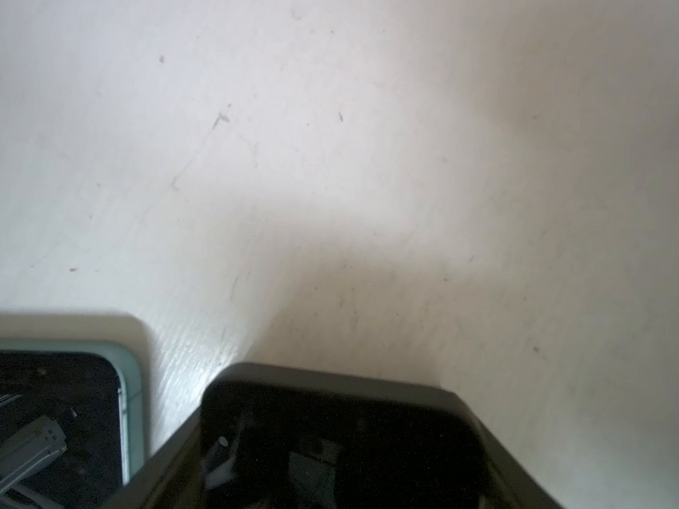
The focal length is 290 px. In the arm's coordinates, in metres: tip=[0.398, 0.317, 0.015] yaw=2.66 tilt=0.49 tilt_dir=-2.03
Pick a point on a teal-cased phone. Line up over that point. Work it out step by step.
Teal-cased phone: at (26, 418)
Where the gripper would land: (330, 406)
Error right in the picture: about -0.103 m
Error up in the picture: about -0.004 m
Picture right, in the arm's axes = (cos(yaw), sin(yaw)) = (cos(2.66), sin(2.66)) = (-0.886, 0.463)
Picture up, in the arm's axes = (-sin(yaw), cos(yaw)) = (-0.463, -0.886)
Move = error right * picture right + error up * picture up = -0.103 * (-0.886, 0.463) + (-0.004) * (-0.463, -0.886) = (0.093, -0.044) m
Goal = tip + move = (0.398, 0.317) + (0.093, -0.044) = (0.491, 0.273) m
Length of the move = sqrt(0.093^2 + (-0.044)^2) = 0.103 m
Lined up to begin with (within 0.02 m)? 0.103 >= 0.02, so no
